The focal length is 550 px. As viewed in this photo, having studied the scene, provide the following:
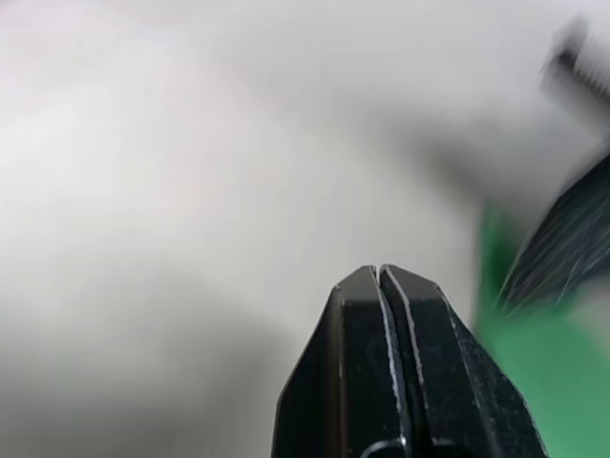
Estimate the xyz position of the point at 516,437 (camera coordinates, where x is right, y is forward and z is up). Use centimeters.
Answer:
(2.4, 6.0, -2.4)

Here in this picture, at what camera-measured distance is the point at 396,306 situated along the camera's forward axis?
7.5cm

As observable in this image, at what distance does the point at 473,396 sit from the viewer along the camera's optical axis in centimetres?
6.2

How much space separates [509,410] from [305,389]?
0.081 feet

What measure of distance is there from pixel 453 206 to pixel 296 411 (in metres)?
0.136

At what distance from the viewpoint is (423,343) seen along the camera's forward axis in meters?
0.068

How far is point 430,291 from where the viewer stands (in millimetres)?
79

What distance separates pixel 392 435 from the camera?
0.187 ft

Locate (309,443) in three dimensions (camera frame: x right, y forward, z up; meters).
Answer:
(0.000, 0.059, -0.024)

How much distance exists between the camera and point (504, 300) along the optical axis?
14.8 centimetres

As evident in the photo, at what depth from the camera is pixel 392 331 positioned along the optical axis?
0.070m

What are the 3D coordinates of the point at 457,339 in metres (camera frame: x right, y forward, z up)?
(0.020, 0.069, -0.014)

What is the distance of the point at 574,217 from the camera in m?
0.141

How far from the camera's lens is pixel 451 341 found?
0.068 meters
